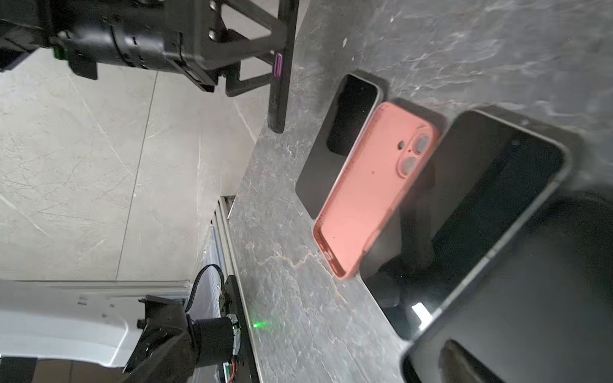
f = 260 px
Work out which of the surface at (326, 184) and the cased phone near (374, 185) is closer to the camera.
The cased phone near (374, 185)
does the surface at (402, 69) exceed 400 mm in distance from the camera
No
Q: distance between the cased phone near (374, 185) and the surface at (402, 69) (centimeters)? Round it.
10 cm
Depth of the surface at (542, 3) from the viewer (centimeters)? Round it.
15 cm
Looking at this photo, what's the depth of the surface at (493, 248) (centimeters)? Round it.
14 cm
